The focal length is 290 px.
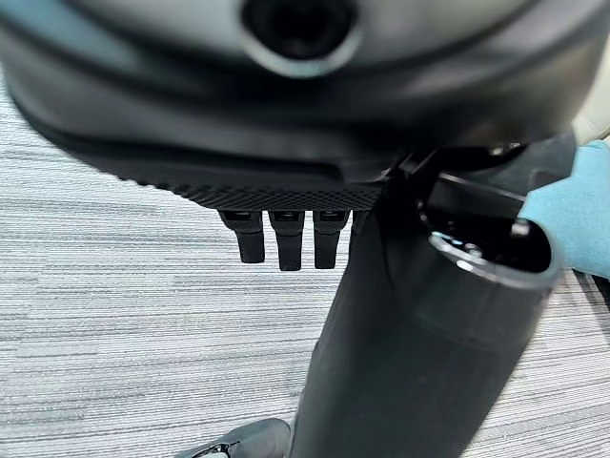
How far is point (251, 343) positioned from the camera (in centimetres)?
54.3

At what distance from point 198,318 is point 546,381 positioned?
79.3cm

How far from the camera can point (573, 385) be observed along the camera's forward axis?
690 millimetres

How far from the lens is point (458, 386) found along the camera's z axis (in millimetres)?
65

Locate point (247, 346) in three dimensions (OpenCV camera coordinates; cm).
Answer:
(-13.4, 19.8, 54.0)

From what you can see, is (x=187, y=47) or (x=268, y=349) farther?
(x=268, y=349)

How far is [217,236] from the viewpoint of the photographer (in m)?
0.62

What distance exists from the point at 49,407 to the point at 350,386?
60.5 cm

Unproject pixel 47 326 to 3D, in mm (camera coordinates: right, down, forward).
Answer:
(-464, 147, 490)

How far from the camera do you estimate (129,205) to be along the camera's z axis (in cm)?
60.7

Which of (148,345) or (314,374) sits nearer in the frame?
(314,374)

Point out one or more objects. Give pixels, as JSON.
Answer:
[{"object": "grey striped carpet", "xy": [123, 314]}]

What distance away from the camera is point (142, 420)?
462 mm

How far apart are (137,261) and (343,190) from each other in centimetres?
60.9

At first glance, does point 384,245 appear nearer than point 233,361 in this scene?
Yes

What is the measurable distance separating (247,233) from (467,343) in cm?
10.4

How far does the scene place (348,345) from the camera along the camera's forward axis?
7.8 centimetres

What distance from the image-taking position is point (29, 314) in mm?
491
